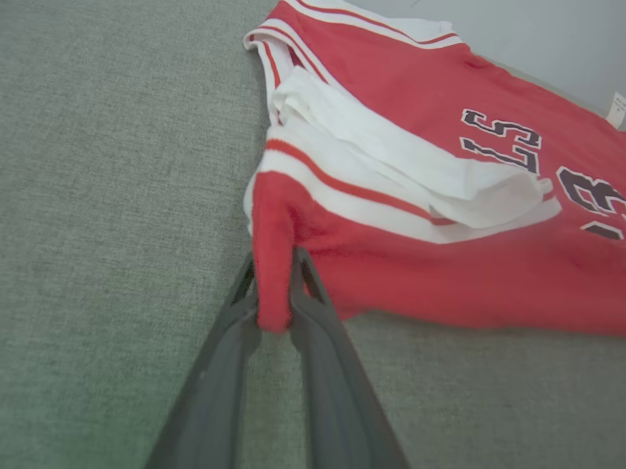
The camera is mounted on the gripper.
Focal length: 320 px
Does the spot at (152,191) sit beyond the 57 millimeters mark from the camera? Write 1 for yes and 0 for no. 1
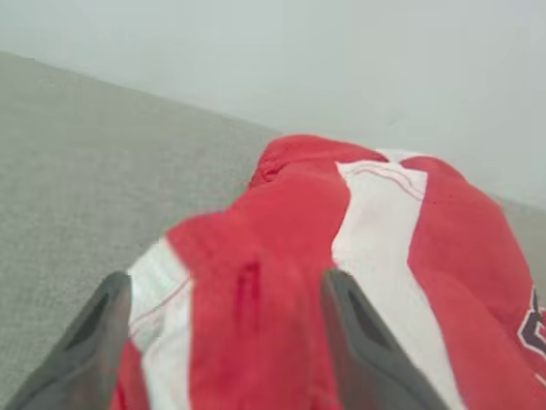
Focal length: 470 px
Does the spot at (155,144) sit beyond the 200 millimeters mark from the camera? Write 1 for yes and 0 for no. 1
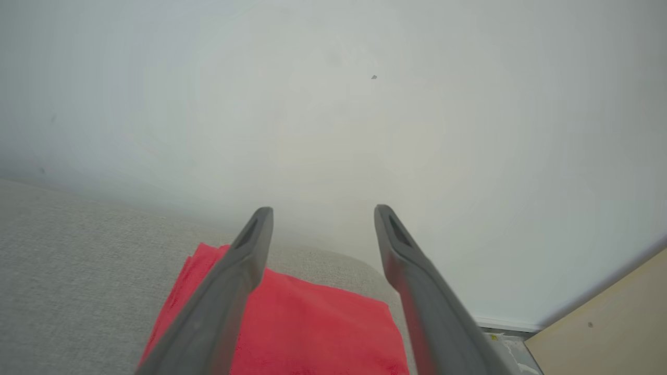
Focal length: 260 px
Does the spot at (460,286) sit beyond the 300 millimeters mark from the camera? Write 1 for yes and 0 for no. 1
